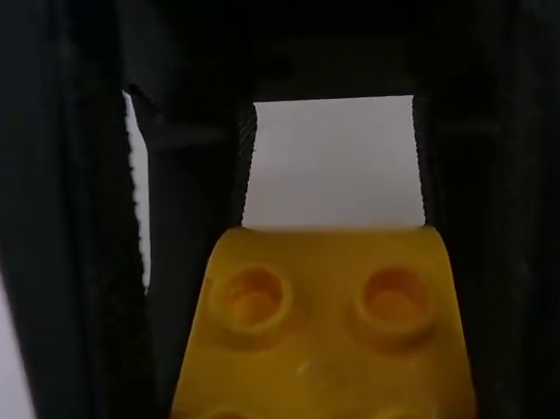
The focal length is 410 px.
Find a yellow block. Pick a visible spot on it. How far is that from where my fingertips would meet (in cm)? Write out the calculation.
Where the fingertips would meet: at (331, 390), depth ≈ 9.5 cm
Yellow block: at (325, 372), depth ≈ 4.9 cm
Ahead = object depth - fingertip depth = 4.9 - 9.5 = -4.6 cm
Right of the fingertips ≈ -0.1 cm
Down from the fingertips ≈ -1.9 cm
Distance = √(ahead² + right² + down²) = √((-4.6)² + (-0.1)² + (-1.9)²) = 5.0 cm
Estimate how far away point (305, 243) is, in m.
0.061
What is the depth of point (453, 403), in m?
0.047
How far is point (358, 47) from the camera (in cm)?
8.1
